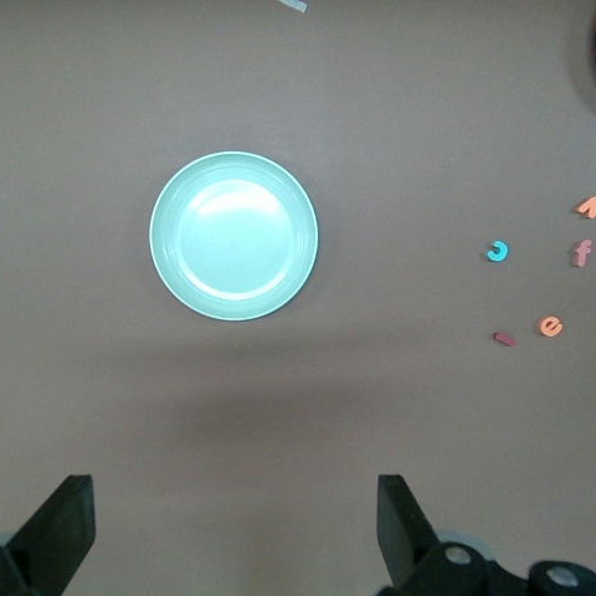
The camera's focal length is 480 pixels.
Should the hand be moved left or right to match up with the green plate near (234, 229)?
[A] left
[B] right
[A]

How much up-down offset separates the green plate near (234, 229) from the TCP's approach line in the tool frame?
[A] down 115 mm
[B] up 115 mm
[B]

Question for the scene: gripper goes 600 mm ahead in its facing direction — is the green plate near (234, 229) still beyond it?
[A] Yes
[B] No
[B]

